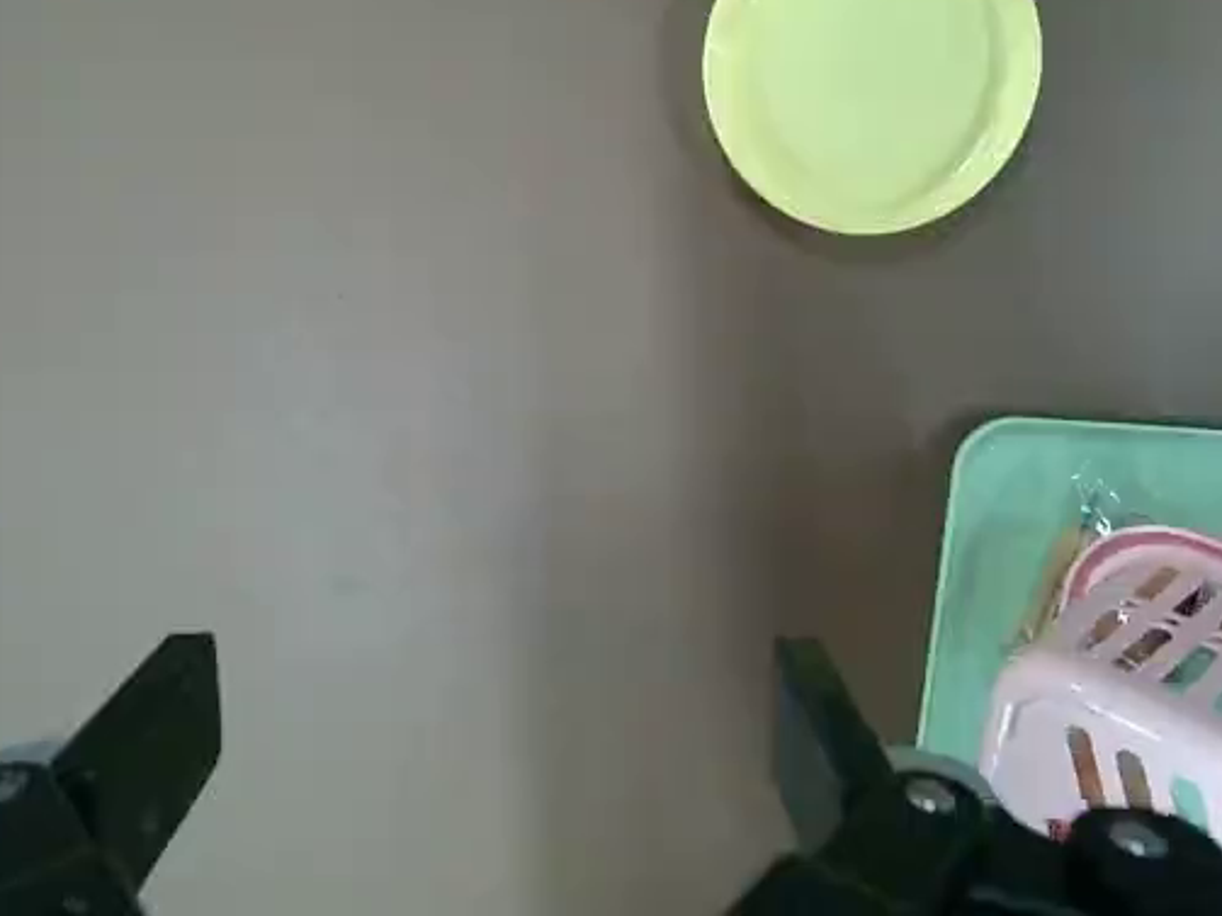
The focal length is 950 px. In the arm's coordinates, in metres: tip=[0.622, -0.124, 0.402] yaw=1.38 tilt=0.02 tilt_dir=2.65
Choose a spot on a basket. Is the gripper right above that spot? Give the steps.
Basket: at (1167, 688)
Where the gripper would land: (544, 357)
Error right in the image ≈ 0.215 m
Error up in the image ≈ -0.083 m
Image right, in the arm's axes = (cos(yaw), sin(yaw)) = (cos(1.38), sin(1.38)) = (0.190, 0.982)
Image up, in the arm's axes = (-sin(yaw), cos(yaw)) = (-0.982, 0.190)
Move = error right × image right + error up × image up = 0.215 × (0.190, 0.982) + (-0.083) × (-0.982, 0.190) = (0.122, 0.195) m
Target = tip + move = (0.622, -0.124) + (0.122, 0.195) = (0.744, 0.071) m
Length of the move = √(0.122² + 0.195²) = 0.230 m
Lined up (within 0.02 m)? 0.230 ≥ 0.02, so no
